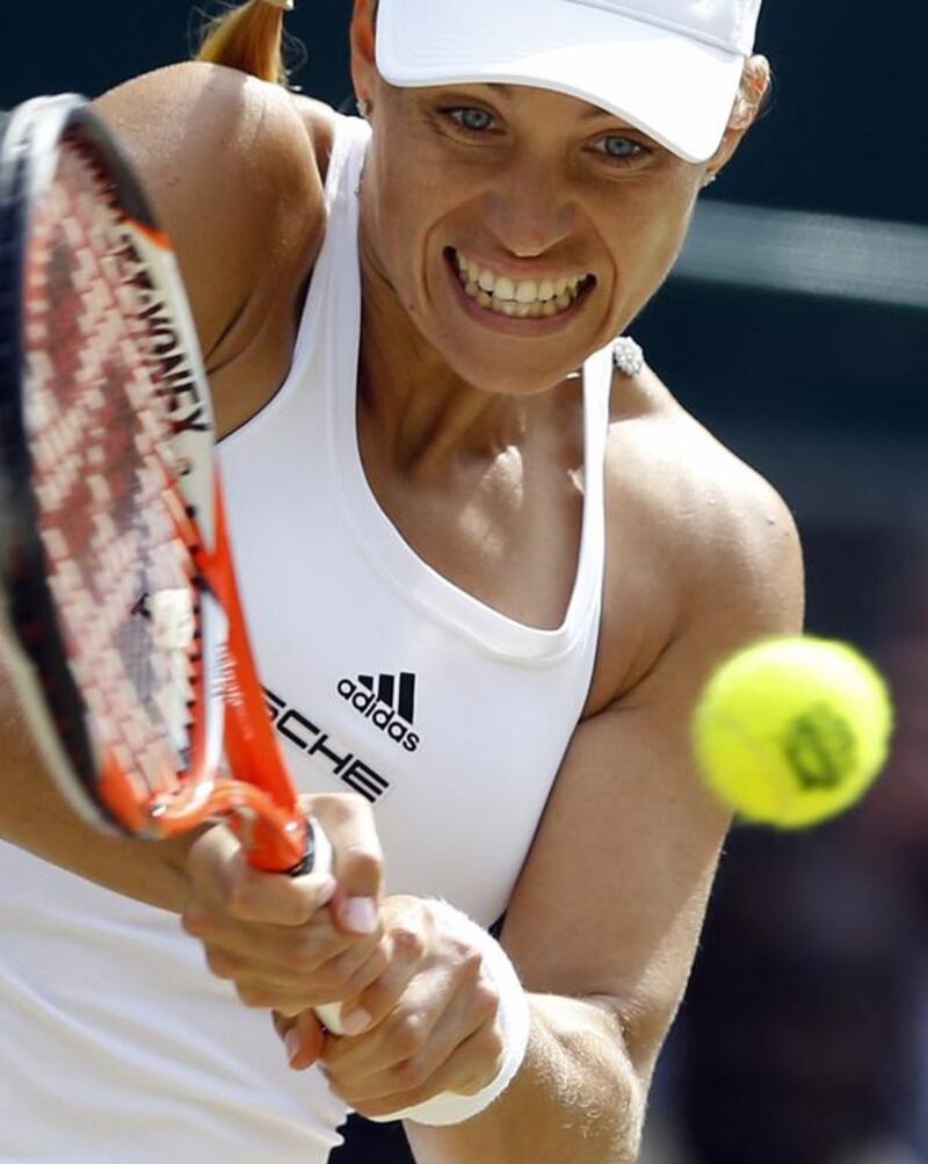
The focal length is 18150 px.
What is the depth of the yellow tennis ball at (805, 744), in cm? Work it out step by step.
Opposite edges: (691, 732), (892, 732)
Physical span ≈ 8.4 cm
Span in the image = 892 − 691 = 201 px
Depth = focal length × physical span ÷ span in the image = 18150 × 8.4 ÷ 201 = 758.5 cm
